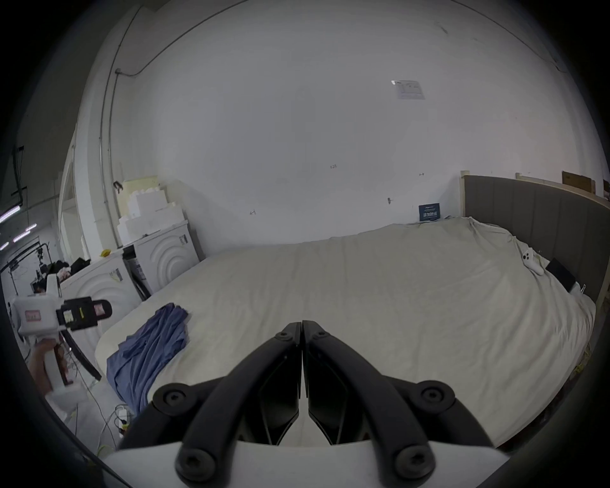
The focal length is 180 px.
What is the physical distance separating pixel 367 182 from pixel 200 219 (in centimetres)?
138.5

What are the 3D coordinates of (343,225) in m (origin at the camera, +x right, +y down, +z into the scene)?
(0.269, -0.131, 1.245)

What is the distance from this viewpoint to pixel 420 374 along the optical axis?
252mm

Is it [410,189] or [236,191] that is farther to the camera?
[236,191]

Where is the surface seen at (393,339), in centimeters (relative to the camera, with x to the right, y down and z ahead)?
(20.9, 22.7, 35.9)

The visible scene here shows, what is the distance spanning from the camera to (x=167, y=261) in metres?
1.07

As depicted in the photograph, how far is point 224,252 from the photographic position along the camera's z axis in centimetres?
136.3

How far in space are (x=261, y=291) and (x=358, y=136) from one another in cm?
109.7

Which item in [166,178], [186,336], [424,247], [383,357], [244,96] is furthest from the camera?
[166,178]

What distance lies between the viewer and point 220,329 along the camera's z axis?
50.5 cm

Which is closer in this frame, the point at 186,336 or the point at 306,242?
the point at 186,336

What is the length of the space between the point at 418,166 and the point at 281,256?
3.590ft

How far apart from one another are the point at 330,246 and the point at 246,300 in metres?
0.57

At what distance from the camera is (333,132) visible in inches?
41.14

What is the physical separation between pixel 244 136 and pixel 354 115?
794mm

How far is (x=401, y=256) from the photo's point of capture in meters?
0.72

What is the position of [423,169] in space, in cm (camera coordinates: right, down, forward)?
(82.0, -52.1, 101.4)

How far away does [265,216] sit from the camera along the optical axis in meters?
1.32

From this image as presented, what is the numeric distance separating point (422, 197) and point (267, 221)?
114.5 cm

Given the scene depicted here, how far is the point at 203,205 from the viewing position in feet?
4.50

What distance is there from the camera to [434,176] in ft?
3.32

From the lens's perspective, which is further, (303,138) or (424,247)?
(303,138)

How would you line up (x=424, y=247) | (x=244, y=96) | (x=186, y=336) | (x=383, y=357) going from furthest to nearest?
1. (x=244, y=96)
2. (x=424, y=247)
3. (x=186, y=336)
4. (x=383, y=357)
